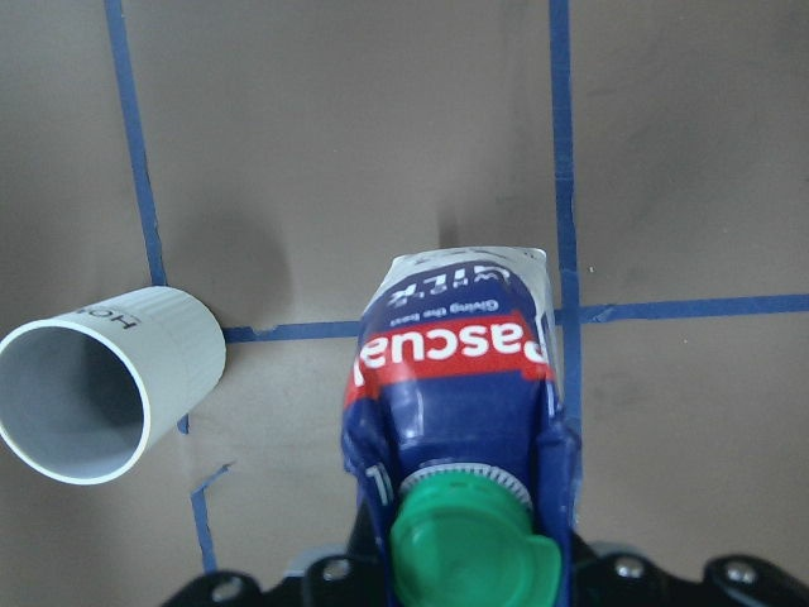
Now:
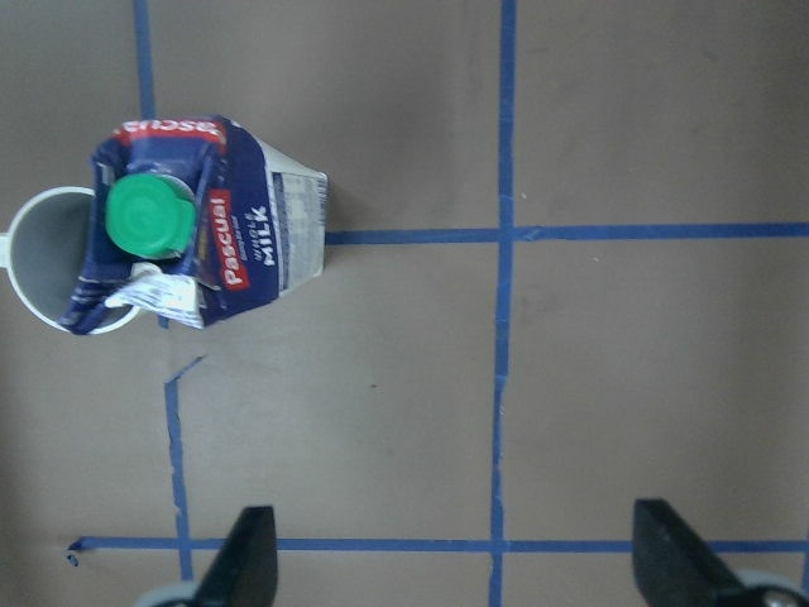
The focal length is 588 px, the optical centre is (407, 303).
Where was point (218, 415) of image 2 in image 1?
[250, 526]
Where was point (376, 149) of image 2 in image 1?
[407, 225]
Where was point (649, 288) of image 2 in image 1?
[755, 373]
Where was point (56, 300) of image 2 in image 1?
[52, 438]
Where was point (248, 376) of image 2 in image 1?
[280, 484]
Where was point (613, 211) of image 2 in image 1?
[706, 282]
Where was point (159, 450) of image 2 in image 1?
[191, 563]
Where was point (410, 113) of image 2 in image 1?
[445, 180]
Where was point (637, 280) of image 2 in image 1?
[740, 363]
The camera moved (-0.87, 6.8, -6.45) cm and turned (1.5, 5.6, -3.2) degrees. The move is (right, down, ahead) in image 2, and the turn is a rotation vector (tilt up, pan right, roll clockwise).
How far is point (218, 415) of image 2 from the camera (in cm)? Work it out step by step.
In image 1: (250, 526)
Lens distortion: small
Corrected for the turn = (250, 526) rotated by (-1.5, -5.6, 3.2) degrees = (171, 540)
Parallax in y = 540 - 415 = 125 px
Pixels from centre = 540 - 303 = 237 px
Depth = (focal length * move down - pixels from centre * move ahead) / parallax = (588 * 6.8 - 237 * (-6.45)) / 125 = (3998.4 - (-1528.65)) / 125 = 5527.05 / 125 = 44.2 cm
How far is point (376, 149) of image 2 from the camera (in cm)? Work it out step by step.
In image 1: (407, 225)
Lens distortion: small
Corrected for the turn = (407, 225) rotated by (-1.5, -5.6, 3.2) degrees = (353, 239)
Parallax in y = 239 - 149 = 90 px
Pixels from centre = 239 - 303 = -64 px
Depth = (focal length * move down - pixels from centre * move ahead) / parallax = (588 * 6.8 - (-64) * (-6.45)) / 90 = (3998.4 - 412.8) / 90 = 3585.6 / 90 = 39.8 cm
